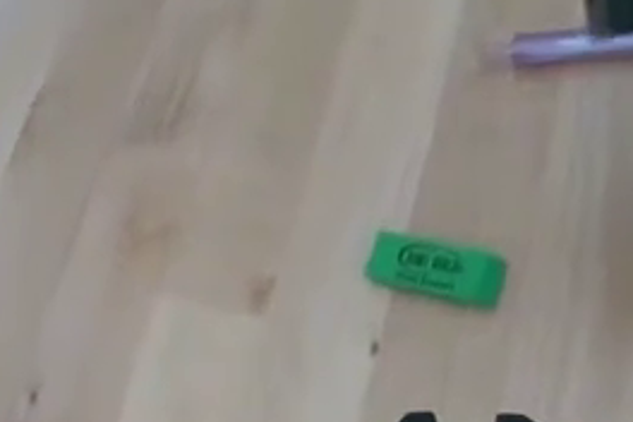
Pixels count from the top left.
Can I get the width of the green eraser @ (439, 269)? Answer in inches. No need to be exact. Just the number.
1
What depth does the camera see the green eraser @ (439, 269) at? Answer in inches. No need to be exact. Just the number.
11
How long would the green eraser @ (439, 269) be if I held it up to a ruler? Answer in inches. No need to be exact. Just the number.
2
